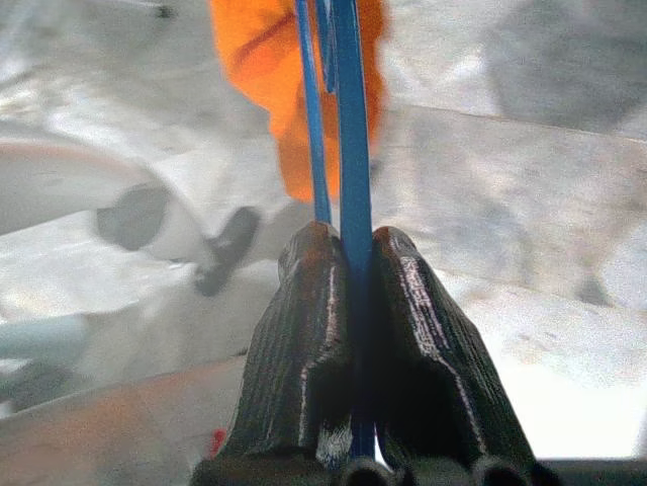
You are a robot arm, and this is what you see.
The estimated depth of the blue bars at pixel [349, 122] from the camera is nine centimetres.
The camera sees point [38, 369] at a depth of eighty-five centimetres.
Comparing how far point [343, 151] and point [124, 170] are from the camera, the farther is point [124, 170].
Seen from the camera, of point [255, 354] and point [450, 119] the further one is point [450, 119].
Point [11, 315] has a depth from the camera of eighty-eight centimetres.
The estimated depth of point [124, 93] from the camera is ninety-three centimetres.
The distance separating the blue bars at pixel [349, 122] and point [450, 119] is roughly seventy-eight centimetres.
